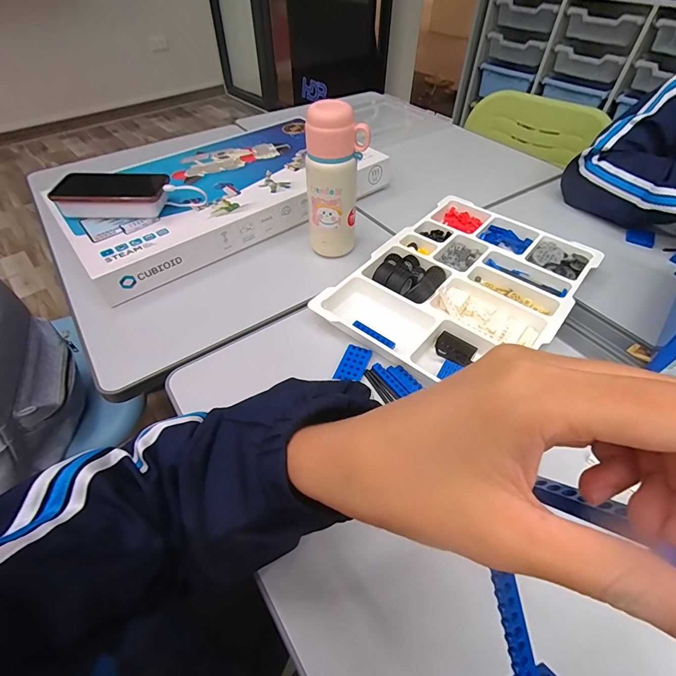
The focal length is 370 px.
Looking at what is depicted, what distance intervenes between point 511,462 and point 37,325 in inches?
30.66

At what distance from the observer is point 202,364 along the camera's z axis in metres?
0.47

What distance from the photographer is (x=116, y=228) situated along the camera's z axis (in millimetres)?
544

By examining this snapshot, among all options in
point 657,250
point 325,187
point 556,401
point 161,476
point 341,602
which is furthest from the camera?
point 657,250

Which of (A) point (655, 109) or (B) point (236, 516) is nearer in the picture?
(B) point (236, 516)

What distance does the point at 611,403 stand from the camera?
95 millimetres

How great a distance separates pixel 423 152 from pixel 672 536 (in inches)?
38.95

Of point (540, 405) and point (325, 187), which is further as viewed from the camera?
point (325, 187)

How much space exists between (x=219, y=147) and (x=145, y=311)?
420mm

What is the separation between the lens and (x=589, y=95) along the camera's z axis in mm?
1732

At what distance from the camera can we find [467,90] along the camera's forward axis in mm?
2109

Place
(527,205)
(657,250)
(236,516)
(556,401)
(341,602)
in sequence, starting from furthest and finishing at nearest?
(527,205) → (657,250) → (341,602) → (236,516) → (556,401)

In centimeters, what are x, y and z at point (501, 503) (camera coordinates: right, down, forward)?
(4.8, 4.8, 10.7)

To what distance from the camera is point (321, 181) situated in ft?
1.64

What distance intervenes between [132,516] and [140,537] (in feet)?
0.05

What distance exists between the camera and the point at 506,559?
0.344ft

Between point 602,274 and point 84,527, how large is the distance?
0.72 metres

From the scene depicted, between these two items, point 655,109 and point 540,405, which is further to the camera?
point 655,109

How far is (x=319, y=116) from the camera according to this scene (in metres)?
0.45

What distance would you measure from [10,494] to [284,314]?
1.094ft

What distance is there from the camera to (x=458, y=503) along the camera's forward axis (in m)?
0.11

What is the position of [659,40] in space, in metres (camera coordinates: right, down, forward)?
(1.298, -1.202, 1.493)

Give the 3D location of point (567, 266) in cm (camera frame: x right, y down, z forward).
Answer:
(34.9, -10.9, 56.1)
